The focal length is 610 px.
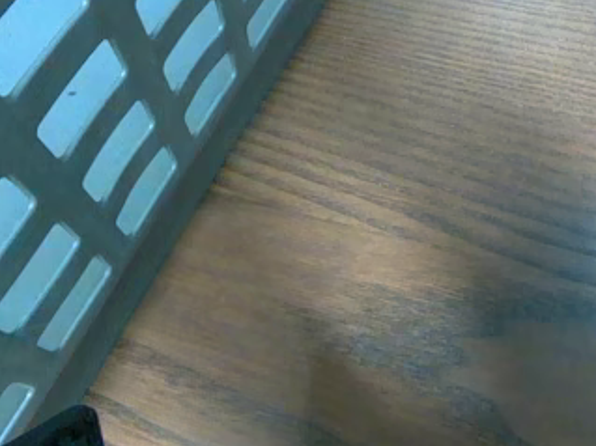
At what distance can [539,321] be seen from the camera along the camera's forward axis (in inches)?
7.34

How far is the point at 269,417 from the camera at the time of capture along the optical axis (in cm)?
18.8

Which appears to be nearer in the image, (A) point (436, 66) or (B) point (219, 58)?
(B) point (219, 58)

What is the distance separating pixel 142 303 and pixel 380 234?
0.277ft

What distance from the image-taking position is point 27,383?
0.556 feet

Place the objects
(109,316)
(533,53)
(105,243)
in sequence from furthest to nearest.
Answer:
(533,53), (109,316), (105,243)

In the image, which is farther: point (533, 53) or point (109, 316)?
point (533, 53)

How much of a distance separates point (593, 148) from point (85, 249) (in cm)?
17.1

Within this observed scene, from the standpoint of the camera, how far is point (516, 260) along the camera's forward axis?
196mm

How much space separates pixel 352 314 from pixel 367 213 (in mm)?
37

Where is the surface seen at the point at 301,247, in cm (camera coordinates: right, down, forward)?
(0.2, 0.8, 21.1)

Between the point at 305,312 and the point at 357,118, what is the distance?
0.078 m

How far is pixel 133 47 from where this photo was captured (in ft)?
0.516

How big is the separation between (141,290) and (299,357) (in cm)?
5.9

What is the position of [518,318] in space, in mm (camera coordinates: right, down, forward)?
(70, 30, 188)

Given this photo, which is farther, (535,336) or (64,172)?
(535,336)

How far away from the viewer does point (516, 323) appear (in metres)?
0.187

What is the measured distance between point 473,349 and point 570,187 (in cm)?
6.8

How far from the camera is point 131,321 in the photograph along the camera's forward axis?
20.9 centimetres

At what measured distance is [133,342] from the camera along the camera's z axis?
8.11 inches

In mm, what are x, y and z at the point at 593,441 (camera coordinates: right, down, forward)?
(86, 64, 169)

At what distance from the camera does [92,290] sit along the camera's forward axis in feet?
0.608

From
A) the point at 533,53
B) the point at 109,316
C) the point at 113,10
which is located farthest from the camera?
the point at 533,53
